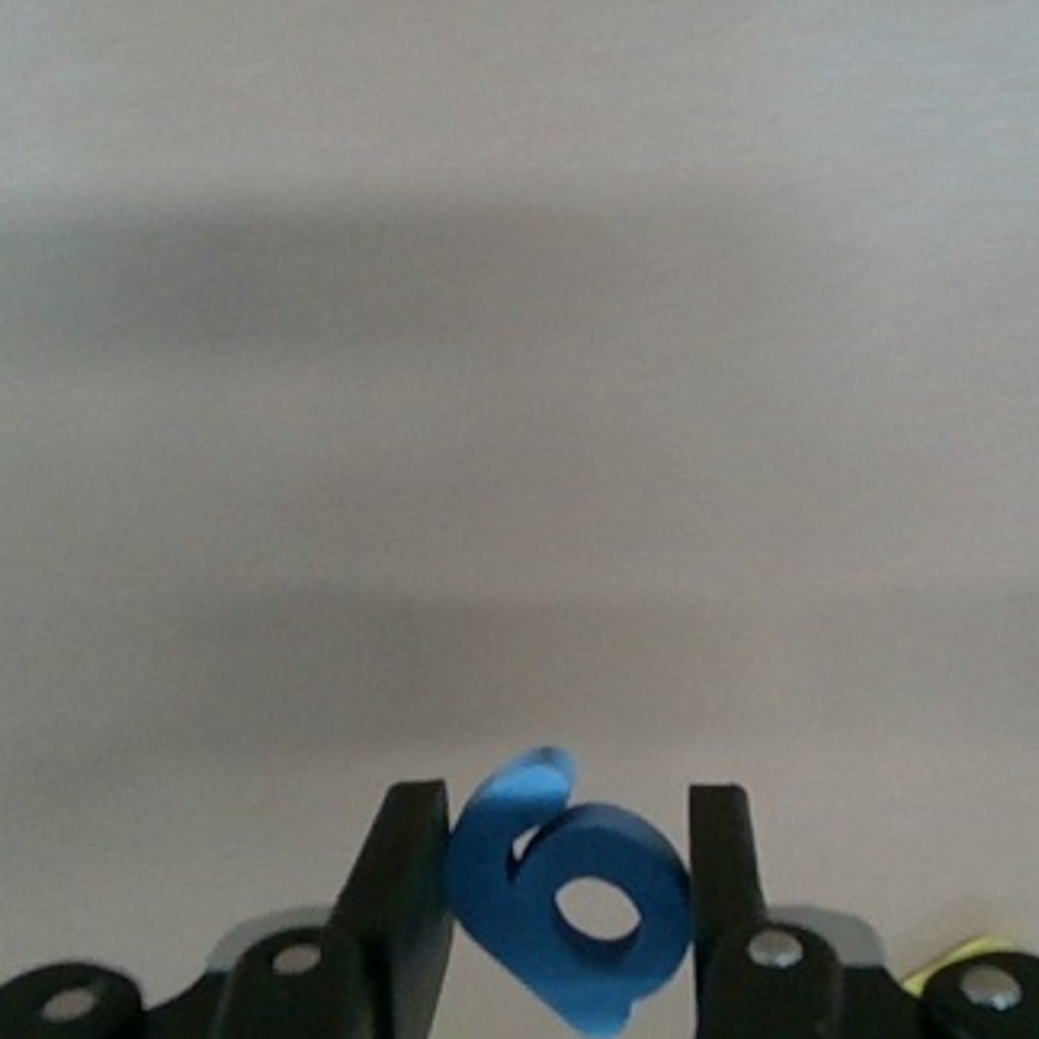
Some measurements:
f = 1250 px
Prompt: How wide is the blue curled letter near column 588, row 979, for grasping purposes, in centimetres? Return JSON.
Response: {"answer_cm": 3.1}

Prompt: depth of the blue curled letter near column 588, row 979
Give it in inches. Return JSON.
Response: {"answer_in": 5.8}

